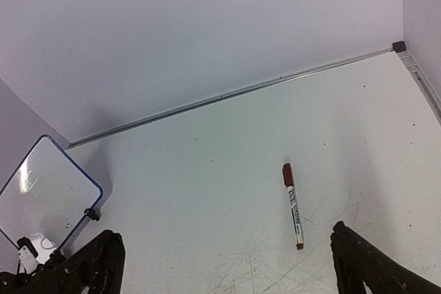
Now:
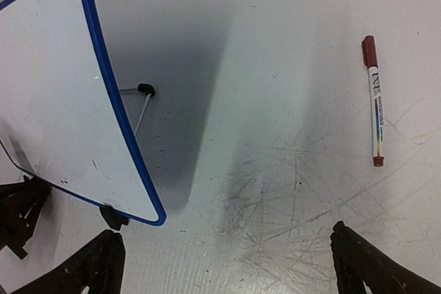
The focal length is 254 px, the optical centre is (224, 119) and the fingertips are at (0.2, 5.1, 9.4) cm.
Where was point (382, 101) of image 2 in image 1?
[298, 207]
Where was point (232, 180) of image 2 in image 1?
[215, 277]
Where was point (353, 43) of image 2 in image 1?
[277, 171]
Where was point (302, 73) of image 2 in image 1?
[246, 202]
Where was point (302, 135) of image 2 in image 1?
[251, 242]
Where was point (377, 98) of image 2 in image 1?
[292, 207]
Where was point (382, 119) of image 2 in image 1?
[298, 219]
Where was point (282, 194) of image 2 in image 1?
[245, 279]
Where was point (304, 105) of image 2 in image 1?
[250, 223]
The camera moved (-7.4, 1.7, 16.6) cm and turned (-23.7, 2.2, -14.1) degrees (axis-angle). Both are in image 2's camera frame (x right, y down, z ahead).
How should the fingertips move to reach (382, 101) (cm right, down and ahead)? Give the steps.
In image 1: (298, 207)
Lens distortion: too large to triangulate
Estimated depth ≈ 21.7 cm
Right of the camera ≈ 15.5 cm
Down from the camera ≈ -1.8 cm
Offset = (right, down, depth) − fingertips = (15.5, -1.8, 21.7) − (0.2, 5.1, 9.4) = (15.3, -6.9, 12.3) cm
Between the fingers? no
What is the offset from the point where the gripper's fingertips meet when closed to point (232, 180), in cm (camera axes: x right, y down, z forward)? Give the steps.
In image 1: (215, 277)
Lens distortion: too large to triangulate
Estimated depth ≈ 23.3 cm
Right of the camera = (x − centre x) × depth / focal length = (232 − 224) × 23.3 / 254 = 0.7 cm
Down from the camera = (y − centre y) × depth / focal length = (180 − 119) × 23.3 / 254 = 5.6 cm
Offset = (right, down, depth) − fingertips = (0.7, 5.6, 23.3) − (0.2, 5.1, 9.4) = (0.5, 0.5, 13.9) cm
Between the fingers? no
